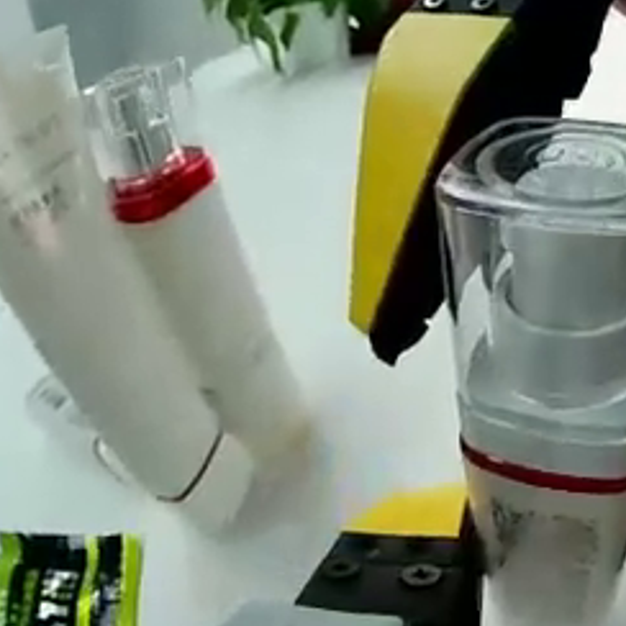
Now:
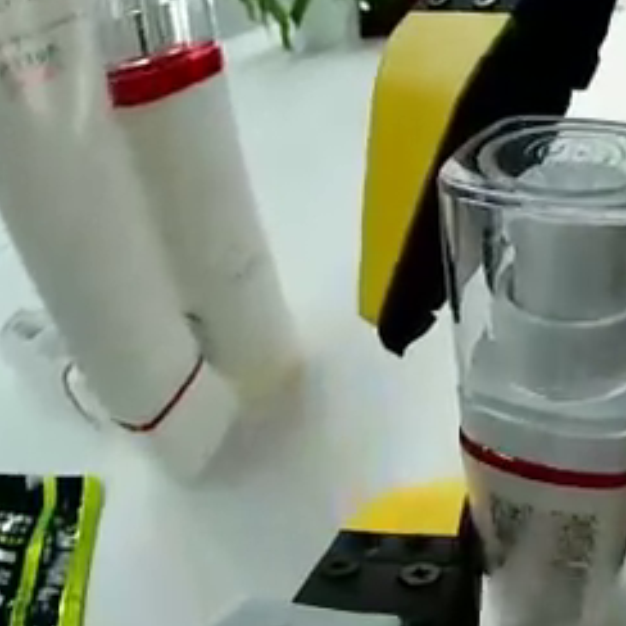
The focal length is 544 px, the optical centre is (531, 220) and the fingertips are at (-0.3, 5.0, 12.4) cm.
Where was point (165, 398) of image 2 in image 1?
[192, 472]
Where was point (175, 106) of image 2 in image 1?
[176, 221]
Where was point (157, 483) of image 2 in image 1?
[190, 537]
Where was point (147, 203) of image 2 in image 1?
[156, 301]
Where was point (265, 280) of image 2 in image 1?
[272, 360]
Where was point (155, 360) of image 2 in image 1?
[177, 431]
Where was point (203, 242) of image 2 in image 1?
[212, 333]
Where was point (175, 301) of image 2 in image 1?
[190, 379]
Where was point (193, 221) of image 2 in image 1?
[201, 315]
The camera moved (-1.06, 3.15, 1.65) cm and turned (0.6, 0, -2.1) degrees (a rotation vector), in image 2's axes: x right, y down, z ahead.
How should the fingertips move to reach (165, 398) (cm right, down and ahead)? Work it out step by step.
Same point in image 1: (192, 472)
Lens distortion: too large to triangulate
Depth by eye ≈ 13.6 cm
Right of the camera ≈ -11.5 cm
Down from the camera ≈ 5.6 cm
Offset = (right, down, depth) - fingertips = (-11.5, 5.6, 13.6) - (-0.3, 5.0, 12.4) = (-11.2, 0.6, 1.2) cm
Between the fingers? no
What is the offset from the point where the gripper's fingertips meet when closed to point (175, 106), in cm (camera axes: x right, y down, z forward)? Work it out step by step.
Same point in image 1: (176, 221)
Lens distortion: too large to triangulate
Depth by eye ≈ 13.5 cm
Right of the camera ≈ -10.7 cm
Down from the camera ≈ -3.4 cm
Offset = (right, down, depth) - fingertips = (-10.7, -3.4, 13.5) - (-0.3, 5.0, 12.4) = (-10.4, -8.4, 1.1) cm
Between the fingers? no
